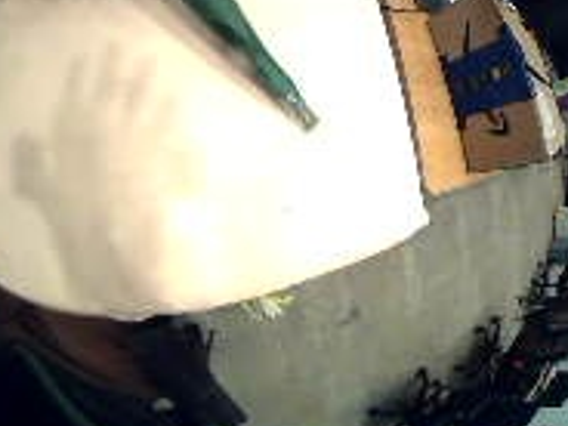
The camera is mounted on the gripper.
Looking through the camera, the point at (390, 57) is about 0.258 m away.
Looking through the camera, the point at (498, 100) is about 0.271 m away.
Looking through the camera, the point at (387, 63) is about 0.256 m away.
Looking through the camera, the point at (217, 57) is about 0.182 m away.
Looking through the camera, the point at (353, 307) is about 1.218 m away.
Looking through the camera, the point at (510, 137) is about 0.276 m away.
